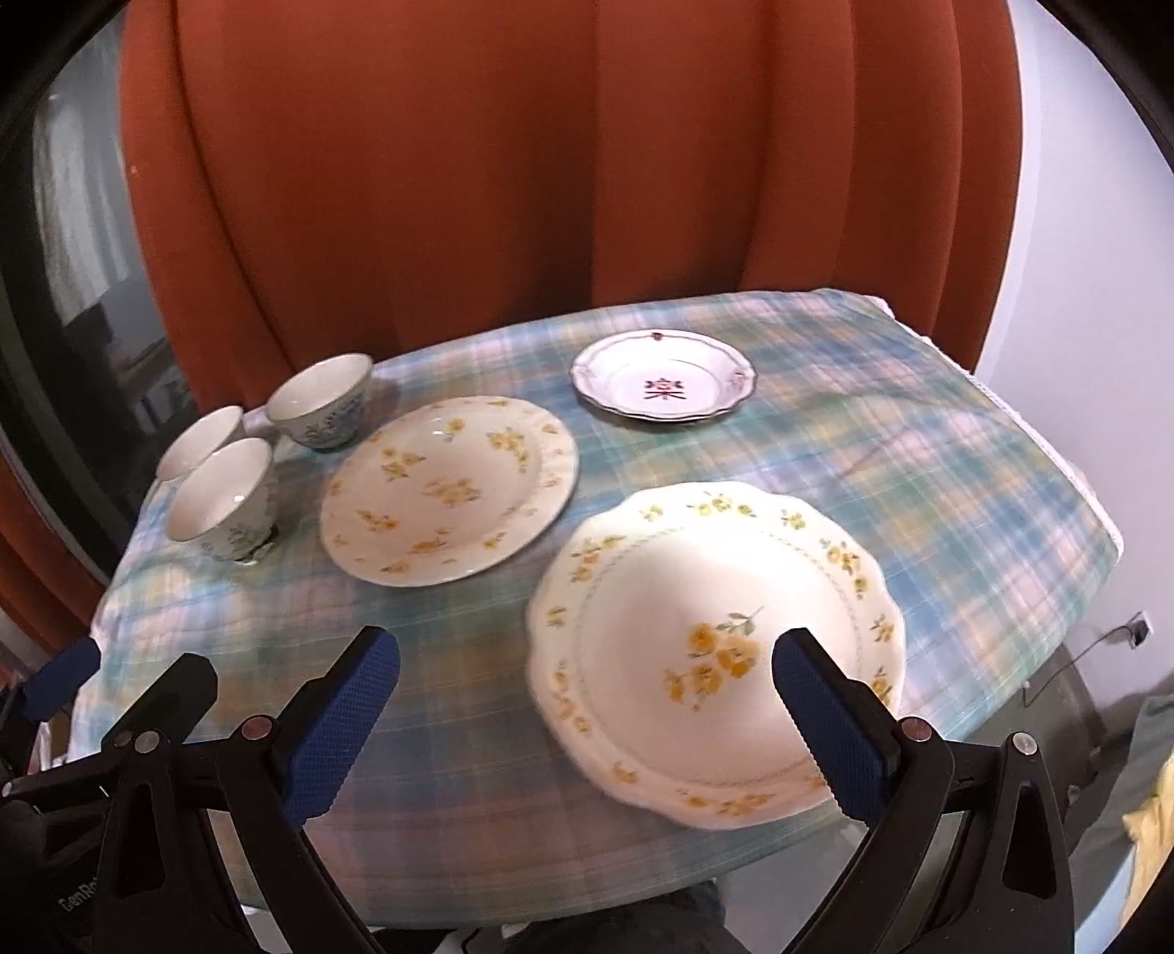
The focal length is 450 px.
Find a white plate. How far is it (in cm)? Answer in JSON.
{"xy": [658, 617], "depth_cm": 25.4}
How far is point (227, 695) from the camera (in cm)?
22.7
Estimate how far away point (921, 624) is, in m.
0.23
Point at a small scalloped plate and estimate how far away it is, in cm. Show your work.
Location: (650, 372)
Edges: (571, 371), (754, 379)
Span in pixels = sqrt((754 - 571)**2 + (379 - 371)**2) = 183 px
True span ~ 17.0 cm
Depth = focal length * true span / span in pixels = 450 * 17.0 / 183 = 41.8 cm
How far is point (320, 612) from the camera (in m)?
0.28
